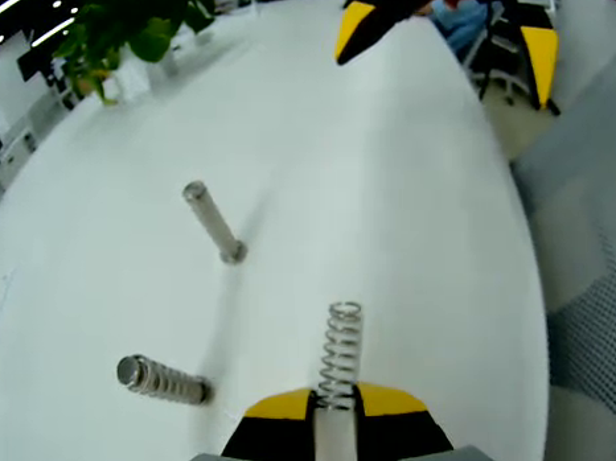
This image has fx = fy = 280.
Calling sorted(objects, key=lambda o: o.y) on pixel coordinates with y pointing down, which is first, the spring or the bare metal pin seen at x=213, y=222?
The bare metal pin

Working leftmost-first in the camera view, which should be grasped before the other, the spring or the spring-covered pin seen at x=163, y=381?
The spring-covered pin

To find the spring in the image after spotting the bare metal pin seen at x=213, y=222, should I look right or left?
Right

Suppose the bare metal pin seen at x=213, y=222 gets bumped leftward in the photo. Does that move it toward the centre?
No

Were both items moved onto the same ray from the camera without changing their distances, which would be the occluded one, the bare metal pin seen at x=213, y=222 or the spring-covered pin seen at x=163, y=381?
The bare metal pin

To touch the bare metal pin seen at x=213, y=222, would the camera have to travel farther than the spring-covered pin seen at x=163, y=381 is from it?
Yes

